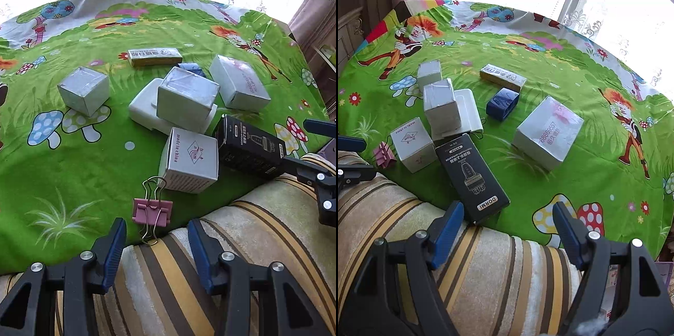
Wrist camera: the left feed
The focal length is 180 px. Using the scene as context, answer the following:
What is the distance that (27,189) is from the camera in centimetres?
13.3

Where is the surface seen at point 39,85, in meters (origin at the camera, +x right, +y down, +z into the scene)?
(-0.185, -0.126, 0.186)

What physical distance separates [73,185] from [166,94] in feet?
0.376

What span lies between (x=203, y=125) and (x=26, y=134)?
0.199 metres

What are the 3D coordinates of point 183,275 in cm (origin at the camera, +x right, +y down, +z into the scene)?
(1.1, 6.4, 9.1)

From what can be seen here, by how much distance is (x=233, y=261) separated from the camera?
68 millimetres

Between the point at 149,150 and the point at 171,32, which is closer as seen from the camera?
the point at 149,150

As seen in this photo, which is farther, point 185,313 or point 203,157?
point 203,157

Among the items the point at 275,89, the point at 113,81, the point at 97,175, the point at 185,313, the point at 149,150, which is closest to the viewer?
the point at 185,313

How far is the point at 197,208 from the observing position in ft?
0.532

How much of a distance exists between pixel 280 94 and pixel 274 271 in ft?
1.149

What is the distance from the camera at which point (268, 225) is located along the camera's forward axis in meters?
0.114

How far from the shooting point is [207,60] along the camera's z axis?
26.7 centimetres

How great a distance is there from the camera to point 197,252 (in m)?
0.085

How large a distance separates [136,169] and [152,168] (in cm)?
1.5

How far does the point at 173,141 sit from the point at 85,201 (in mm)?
93

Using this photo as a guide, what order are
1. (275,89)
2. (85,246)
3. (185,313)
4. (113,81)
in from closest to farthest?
(185,313)
(85,246)
(113,81)
(275,89)

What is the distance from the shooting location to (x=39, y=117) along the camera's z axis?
0.165 meters

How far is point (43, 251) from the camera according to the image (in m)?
0.115

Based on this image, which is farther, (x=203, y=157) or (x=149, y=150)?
(x=149, y=150)

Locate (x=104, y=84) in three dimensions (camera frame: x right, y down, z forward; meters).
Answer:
(-0.067, -0.091, 0.166)

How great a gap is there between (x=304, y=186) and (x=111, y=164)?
0.197 meters

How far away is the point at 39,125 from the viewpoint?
16.1cm
